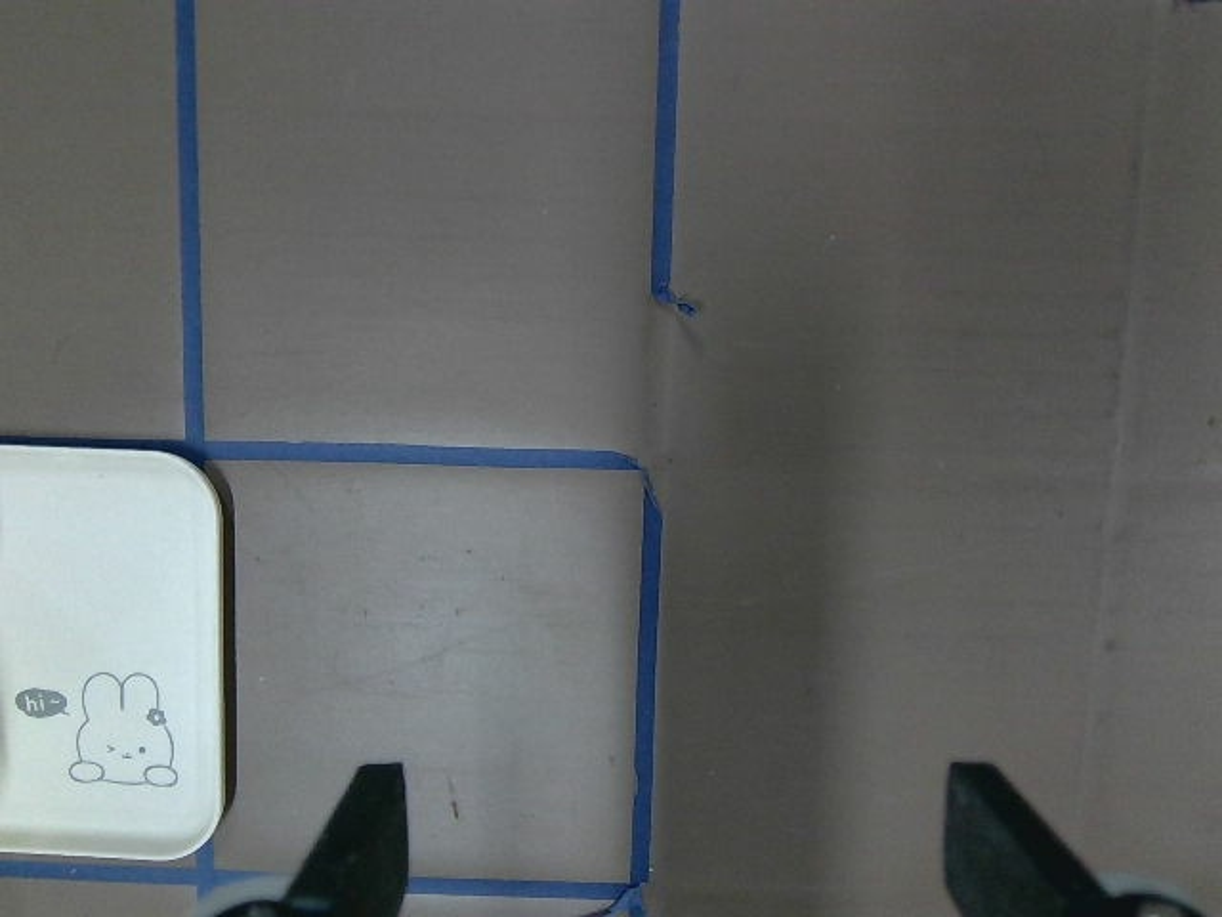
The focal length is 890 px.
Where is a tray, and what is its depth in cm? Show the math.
Pixel: (107, 614)
Endpoints: (113, 449), (113, 858)
Apparent size = 858 - 449 = 409 px
Actual size: about 22.8 cm
Depth = focal length * actual size / apparent size = 890 * 22.8 / 409 = 49.6 cm
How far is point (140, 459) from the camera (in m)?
0.46
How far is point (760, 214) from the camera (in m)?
0.45
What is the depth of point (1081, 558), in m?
0.47
